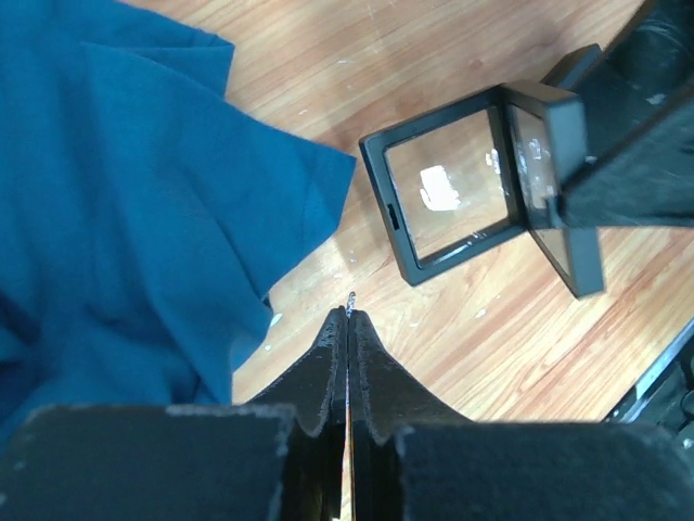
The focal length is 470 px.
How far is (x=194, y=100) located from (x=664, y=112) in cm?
15.3

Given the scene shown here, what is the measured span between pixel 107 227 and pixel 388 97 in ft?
0.48

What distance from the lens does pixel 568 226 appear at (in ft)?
0.48

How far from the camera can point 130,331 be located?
6.67 inches

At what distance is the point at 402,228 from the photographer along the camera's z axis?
7.95 inches

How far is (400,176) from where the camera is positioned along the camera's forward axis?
0.805 feet

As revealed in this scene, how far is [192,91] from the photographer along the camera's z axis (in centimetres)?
17.3

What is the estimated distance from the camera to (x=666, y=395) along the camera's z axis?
14.39 inches

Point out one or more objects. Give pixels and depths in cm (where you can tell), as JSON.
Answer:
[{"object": "brooch", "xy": [350, 295]}, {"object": "teal garment", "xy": [48, 217], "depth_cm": 17.1}]

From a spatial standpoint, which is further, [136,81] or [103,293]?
[103,293]

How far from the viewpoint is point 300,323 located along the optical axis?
0.752 feet

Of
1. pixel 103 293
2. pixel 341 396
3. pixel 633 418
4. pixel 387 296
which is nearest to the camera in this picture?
pixel 341 396

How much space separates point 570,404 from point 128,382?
283 mm

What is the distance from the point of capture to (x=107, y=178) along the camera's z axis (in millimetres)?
152

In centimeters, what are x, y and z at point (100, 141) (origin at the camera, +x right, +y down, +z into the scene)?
(-7.9, -3.8, 15.0)

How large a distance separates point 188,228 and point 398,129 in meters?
0.09

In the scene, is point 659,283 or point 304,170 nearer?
point 304,170

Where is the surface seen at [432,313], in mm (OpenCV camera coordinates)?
(48, 29, 262)
